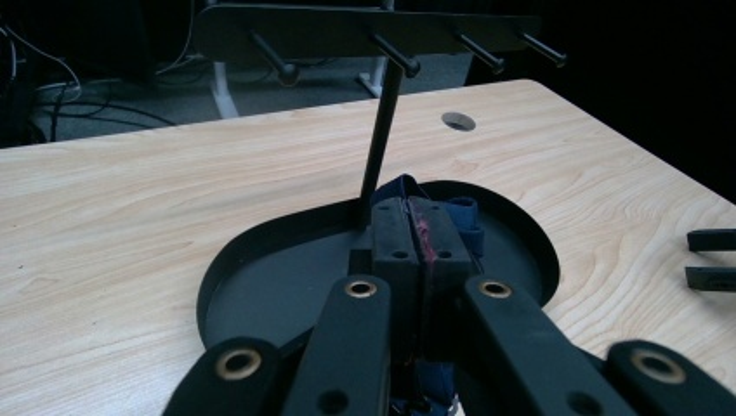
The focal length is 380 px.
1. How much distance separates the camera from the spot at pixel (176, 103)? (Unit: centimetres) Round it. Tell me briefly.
The spot at pixel (176, 103) is at a depth of 156 cm.
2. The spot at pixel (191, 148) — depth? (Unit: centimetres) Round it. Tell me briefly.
The range from the camera to the spot at pixel (191, 148) is 40 cm.
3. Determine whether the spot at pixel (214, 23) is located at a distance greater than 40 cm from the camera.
No
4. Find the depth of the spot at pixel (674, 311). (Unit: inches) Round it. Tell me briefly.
The estimated depth of the spot at pixel (674, 311) from the camera is 14 in.
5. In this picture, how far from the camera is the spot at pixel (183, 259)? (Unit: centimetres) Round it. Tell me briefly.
The estimated depth of the spot at pixel (183, 259) from the camera is 30 cm.
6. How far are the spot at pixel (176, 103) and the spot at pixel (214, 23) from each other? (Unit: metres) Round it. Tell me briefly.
distance from the spot at pixel (176, 103) to the spot at pixel (214, 23) is roughly 1.63 m
